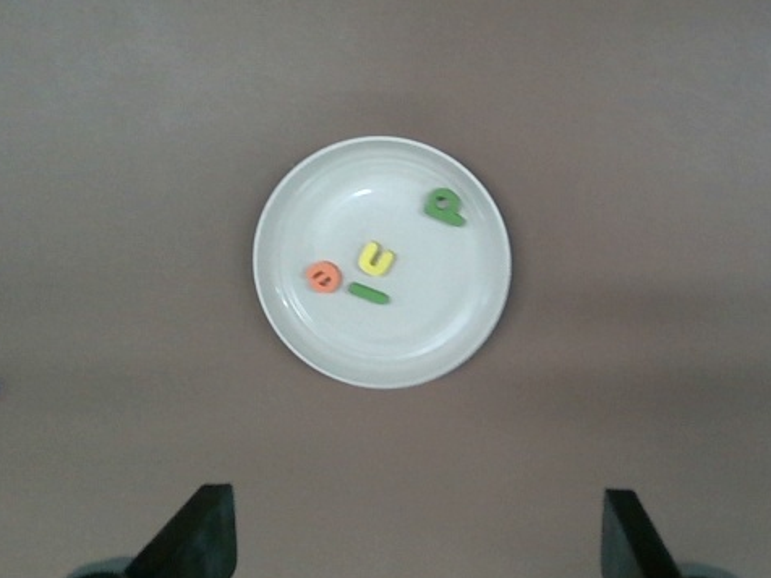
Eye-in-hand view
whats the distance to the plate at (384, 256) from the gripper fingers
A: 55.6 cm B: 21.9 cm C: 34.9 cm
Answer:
C
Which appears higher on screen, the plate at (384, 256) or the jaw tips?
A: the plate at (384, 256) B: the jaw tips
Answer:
A
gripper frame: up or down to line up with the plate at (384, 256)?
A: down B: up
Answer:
B
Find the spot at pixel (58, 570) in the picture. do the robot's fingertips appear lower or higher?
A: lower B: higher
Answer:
B
